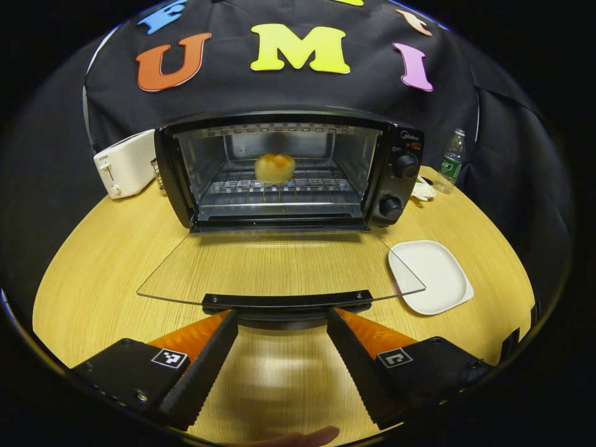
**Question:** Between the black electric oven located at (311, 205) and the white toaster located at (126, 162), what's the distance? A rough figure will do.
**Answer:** 0.43 m.

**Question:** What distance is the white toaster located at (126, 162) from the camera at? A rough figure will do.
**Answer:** 0.30 m.

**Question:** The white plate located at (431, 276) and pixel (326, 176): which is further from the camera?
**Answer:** Pixel (326, 176).

